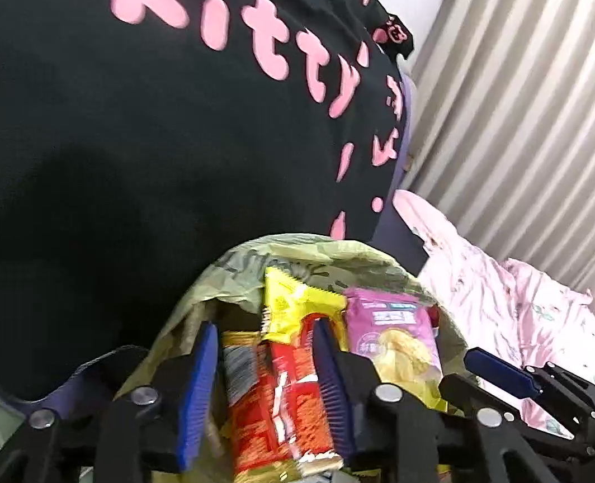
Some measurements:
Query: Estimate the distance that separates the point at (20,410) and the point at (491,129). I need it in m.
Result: 1.952
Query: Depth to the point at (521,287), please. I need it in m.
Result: 1.283
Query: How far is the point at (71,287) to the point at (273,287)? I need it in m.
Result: 0.117
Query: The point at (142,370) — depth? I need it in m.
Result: 0.181
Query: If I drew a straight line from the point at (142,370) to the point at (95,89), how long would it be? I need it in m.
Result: 0.158
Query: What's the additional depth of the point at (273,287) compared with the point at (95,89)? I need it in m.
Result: 0.081
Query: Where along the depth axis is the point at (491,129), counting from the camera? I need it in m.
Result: 1.524
